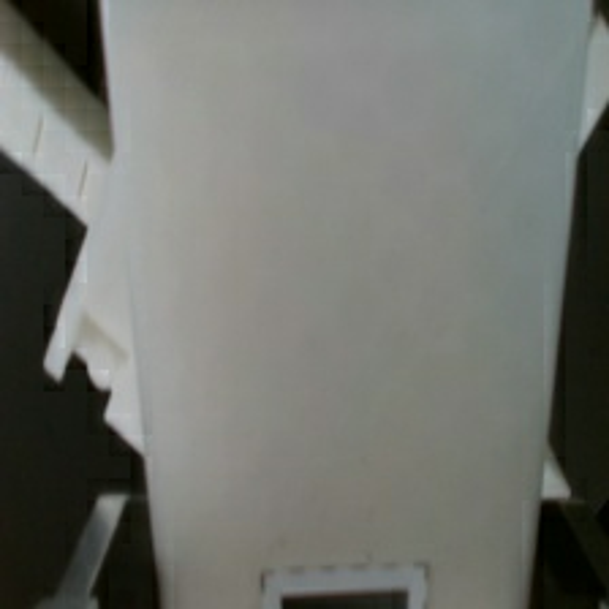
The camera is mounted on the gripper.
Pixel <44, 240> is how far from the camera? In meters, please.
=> 0.225 meters, roughly.
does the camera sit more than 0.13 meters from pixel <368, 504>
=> no
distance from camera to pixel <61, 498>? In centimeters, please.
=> Approximately 26.6 centimeters.
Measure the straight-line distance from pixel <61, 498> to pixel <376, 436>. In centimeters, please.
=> About 26.5 centimeters.
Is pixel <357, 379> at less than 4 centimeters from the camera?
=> no
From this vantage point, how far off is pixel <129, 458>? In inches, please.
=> About 10.2 inches.
